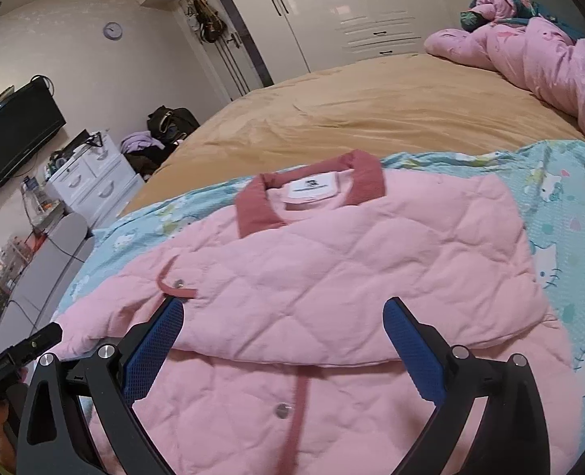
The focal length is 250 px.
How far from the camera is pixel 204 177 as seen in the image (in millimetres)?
639

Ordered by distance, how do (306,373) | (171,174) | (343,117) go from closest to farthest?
1. (306,373)
2. (343,117)
3. (171,174)

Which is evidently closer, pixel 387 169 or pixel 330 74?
pixel 387 169

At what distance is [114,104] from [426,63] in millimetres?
2333

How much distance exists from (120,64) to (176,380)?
264.6cm

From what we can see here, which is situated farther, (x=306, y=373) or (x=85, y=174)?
(x=85, y=174)

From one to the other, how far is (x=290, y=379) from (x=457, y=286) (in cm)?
16.7

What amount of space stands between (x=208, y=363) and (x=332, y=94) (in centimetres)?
92.5

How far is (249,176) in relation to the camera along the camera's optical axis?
523 millimetres

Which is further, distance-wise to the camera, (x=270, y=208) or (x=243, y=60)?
(x=243, y=60)

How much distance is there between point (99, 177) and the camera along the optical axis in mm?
1196

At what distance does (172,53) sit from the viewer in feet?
6.79

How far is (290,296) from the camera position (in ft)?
0.74

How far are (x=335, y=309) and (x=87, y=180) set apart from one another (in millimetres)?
1644

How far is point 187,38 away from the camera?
224.4cm

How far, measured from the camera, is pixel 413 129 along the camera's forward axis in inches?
17.26

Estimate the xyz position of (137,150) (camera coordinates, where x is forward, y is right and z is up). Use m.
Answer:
(1.445, -1.109, 0.622)

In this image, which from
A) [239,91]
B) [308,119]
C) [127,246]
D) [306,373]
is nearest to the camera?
[306,373]

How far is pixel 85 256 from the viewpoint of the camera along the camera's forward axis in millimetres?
1025

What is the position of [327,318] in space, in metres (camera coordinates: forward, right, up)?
(0.197, 0.030, -0.067)

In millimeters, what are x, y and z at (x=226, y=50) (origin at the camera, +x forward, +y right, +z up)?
(2232, -764, 2206)

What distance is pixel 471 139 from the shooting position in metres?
0.36

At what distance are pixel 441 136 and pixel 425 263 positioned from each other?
0.33 meters
